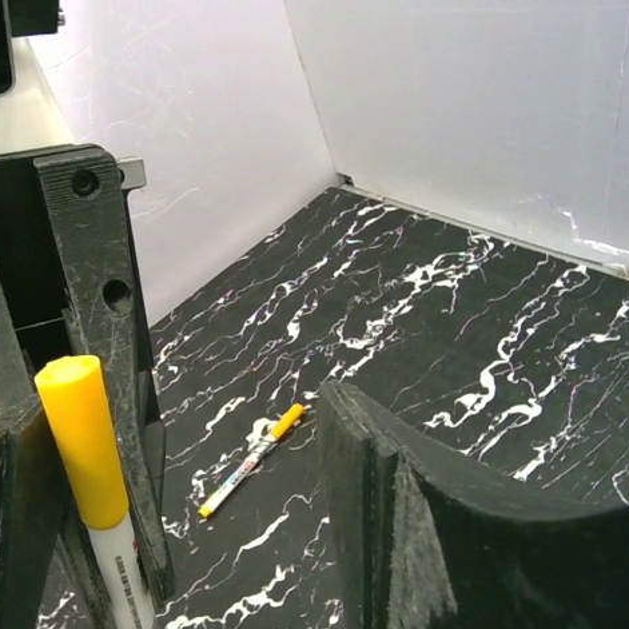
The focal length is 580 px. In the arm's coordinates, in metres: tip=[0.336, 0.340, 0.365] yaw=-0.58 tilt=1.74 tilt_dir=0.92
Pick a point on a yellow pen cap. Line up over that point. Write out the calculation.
Yellow pen cap: pixel (68, 381)
Where the gripper would land: below the picture
Gap right in the picture ≈ -0.010 m
Gap up in the picture ≈ -0.026 m, ignoring height (the point only appears above the landing spot because of the viewpoint)
Picture right, in the arm's axes = (cos(yaw), sin(yaw)) = (cos(-0.58), sin(-0.58)) = (0.836, -0.548)
Picture up, in the arm's axes = (-sin(yaw), cos(yaw)) = (0.548, 0.836)
Move = gap right × picture right + gap up × picture up = -0.010 × (0.836, -0.548) + (-0.026) × (0.548, 0.836) = (-0.023, -0.016) m
Target = tip + move = (0.336, 0.340) + (-0.023, -0.016) = (0.313, 0.324) m
Length of the move = √((-0.023)² + (-0.016)²) = 0.028 m
Lined up before moving (within 0.02 m)? 0.028 ≥ 0.02, so no
